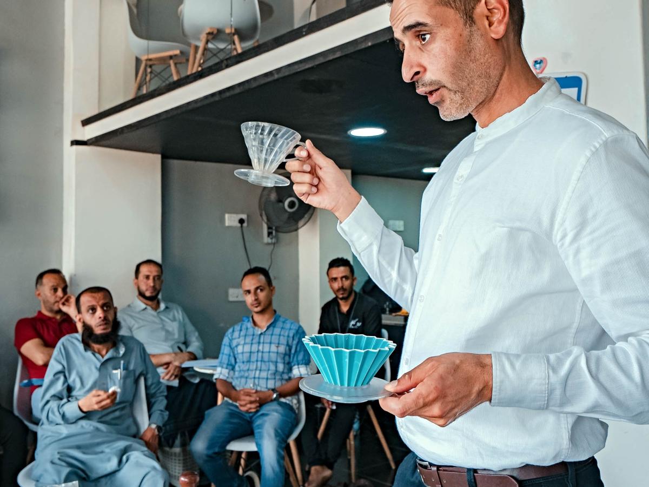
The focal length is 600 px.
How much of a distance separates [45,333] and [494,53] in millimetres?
3929

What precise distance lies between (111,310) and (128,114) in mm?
1592

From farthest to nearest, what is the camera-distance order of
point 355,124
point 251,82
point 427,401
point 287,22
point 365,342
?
point 287,22, point 355,124, point 251,82, point 365,342, point 427,401

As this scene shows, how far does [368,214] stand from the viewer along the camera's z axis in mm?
1292

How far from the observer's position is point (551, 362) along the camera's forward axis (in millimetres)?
823

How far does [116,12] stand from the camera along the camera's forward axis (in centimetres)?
496

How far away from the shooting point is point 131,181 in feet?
16.5

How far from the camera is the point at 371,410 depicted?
14.6 feet

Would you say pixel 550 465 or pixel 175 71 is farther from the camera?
pixel 175 71

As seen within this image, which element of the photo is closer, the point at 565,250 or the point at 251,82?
the point at 565,250

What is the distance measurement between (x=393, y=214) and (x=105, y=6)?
3657mm

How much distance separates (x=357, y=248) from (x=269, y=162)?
0.39 metres

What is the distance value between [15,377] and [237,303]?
6.63 feet

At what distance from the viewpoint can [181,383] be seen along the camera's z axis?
4.36m

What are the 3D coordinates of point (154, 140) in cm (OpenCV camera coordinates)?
(-131, -79, 465)

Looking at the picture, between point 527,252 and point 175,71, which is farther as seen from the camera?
point 175,71

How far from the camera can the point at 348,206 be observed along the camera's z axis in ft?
4.30

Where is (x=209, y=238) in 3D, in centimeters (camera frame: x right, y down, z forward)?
(-108, -5, 568)

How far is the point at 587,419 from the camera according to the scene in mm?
977

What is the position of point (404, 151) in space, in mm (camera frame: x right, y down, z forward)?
(695, -794, 5230)

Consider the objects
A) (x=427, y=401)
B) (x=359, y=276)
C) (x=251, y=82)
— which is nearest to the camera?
(x=427, y=401)

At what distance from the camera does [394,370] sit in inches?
212

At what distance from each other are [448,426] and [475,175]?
44 centimetres
